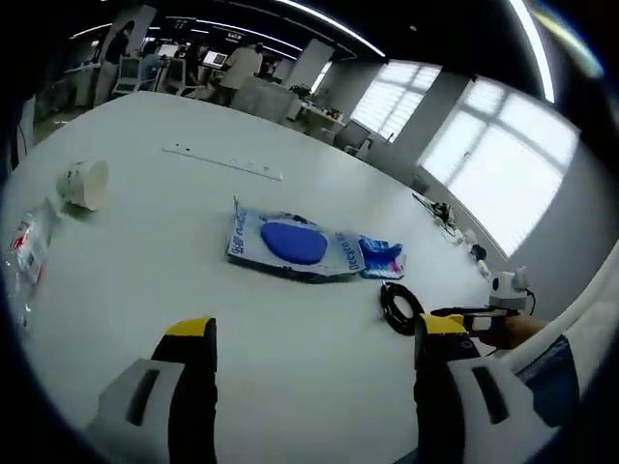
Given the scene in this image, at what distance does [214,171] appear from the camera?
356 millimetres

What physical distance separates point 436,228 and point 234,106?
1562mm

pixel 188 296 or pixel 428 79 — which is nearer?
pixel 188 296

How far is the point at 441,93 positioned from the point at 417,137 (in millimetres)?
878

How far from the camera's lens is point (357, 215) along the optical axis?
52.0 cm

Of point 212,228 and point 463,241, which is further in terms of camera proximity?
point 463,241

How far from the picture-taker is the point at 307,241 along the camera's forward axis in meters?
0.317

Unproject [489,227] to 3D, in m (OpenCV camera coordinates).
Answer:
(1.776, -0.019, 1.532)

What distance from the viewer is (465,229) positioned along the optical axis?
1766mm

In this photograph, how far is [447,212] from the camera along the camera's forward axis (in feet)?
4.059

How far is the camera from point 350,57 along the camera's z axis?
4167mm

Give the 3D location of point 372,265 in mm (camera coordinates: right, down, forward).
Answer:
(106, 67, 371)

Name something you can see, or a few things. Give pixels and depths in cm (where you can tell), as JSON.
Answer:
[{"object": "clear plastic packet", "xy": [27, 246]}, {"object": "tissue pack", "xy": [380, 259], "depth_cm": 39.4}, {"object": "pouch", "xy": [288, 242], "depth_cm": 29.5}, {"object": "white paper cup", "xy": [86, 184]}, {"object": "cable", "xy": [397, 307]}, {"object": "thin strip", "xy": [222, 159], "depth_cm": 40.2}]

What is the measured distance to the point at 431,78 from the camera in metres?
2.242

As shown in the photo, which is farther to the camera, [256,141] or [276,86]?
[276,86]

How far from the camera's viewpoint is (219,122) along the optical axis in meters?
0.572

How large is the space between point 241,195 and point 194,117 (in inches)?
17.70

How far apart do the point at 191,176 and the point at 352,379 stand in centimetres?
39.9
